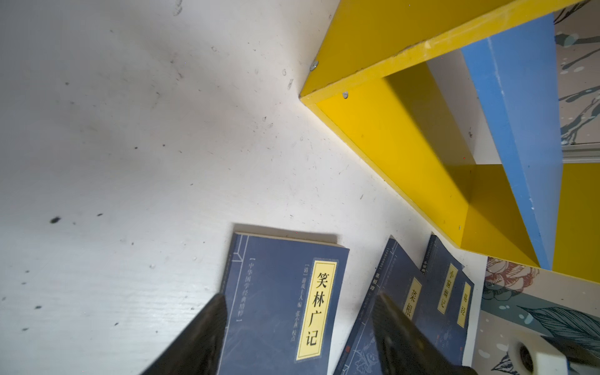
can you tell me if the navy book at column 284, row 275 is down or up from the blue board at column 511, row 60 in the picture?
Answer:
down
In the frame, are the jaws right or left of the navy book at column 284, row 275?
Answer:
right
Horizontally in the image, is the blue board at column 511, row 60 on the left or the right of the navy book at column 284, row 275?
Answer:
right
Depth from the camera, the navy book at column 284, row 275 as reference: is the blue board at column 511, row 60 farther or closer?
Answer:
closer
